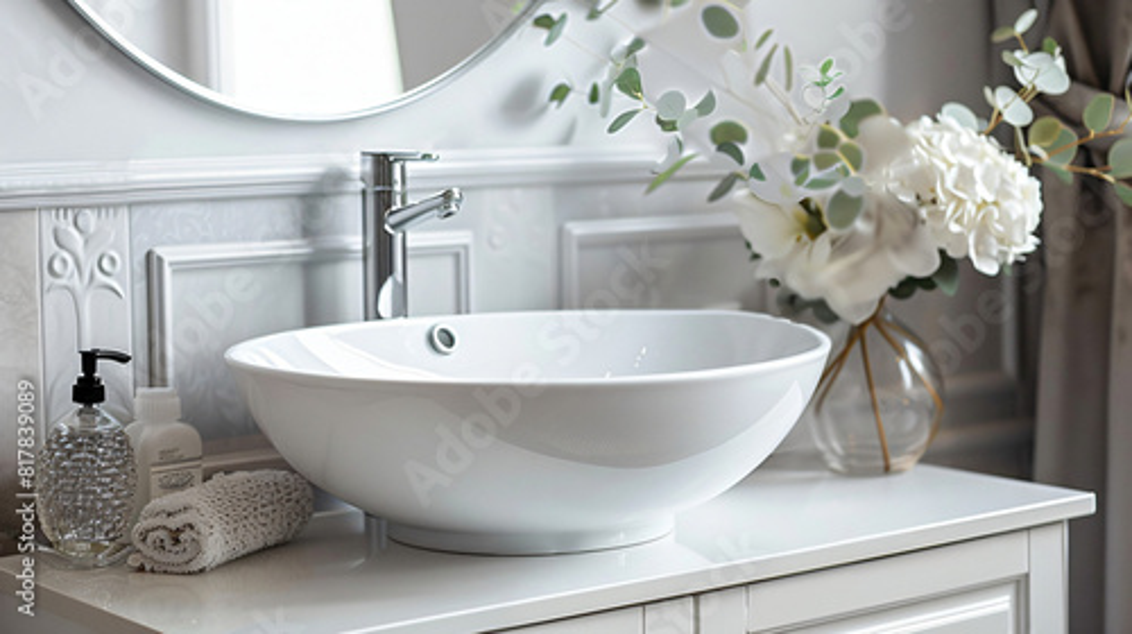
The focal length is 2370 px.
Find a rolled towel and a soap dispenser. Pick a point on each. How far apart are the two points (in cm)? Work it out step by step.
Rolled towel: at (220, 521), depth ≈ 189.9 cm
Soap dispenser: at (87, 474), depth ≈ 191.3 cm
Gap in the image plane ≈ 11.6 cm
Depth gap = 191.3 - 189.9 = 1.4 cm
Straight-line distance = √(gap in the image plane² + depth gap²) = √(11.6² + 1.4²) = 11.7 cm
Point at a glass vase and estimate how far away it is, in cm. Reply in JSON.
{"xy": [877, 399], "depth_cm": 232.0}
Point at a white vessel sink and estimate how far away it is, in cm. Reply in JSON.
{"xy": [530, 420], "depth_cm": 181.0}
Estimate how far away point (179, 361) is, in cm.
208.8
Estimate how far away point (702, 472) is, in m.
1.89
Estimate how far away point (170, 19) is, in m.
2.06
